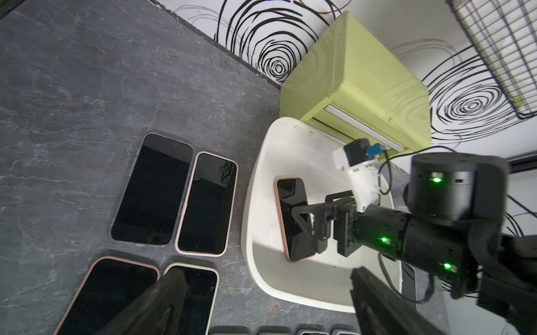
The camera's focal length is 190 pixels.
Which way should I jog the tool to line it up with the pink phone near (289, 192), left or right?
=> right
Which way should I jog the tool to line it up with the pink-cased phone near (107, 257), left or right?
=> left
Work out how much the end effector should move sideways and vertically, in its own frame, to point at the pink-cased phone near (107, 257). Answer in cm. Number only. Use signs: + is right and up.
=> (-19.1, -10.2)
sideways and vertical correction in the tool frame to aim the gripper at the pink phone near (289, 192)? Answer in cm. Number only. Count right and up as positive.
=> (4.8, -12.5)
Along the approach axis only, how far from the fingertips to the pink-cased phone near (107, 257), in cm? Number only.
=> 9.4
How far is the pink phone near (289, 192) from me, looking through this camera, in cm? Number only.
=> 38.4
